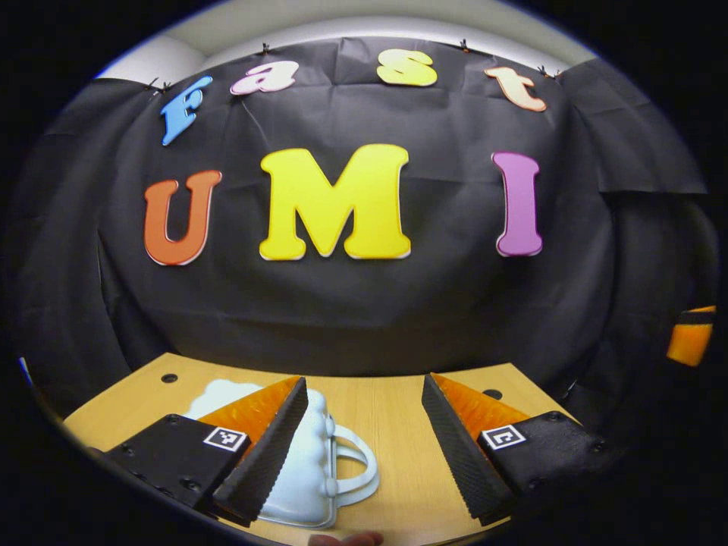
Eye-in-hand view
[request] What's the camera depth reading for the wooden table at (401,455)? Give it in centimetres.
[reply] 29.2 cm
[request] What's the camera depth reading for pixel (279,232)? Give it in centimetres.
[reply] 50.6 cm
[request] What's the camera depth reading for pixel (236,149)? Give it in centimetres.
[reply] 48.1 cm
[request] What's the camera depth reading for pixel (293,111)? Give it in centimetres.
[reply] 46.9 cm
